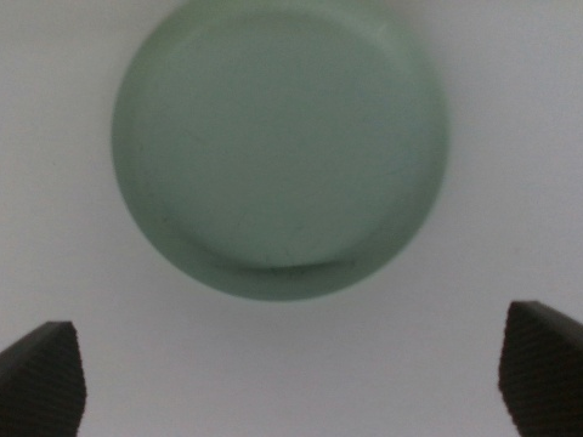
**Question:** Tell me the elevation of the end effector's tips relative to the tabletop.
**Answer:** 19.4 centimetres

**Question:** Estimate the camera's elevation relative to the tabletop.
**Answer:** 31.5 centimetres

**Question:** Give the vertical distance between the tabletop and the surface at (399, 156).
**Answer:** 0.0 centimetres

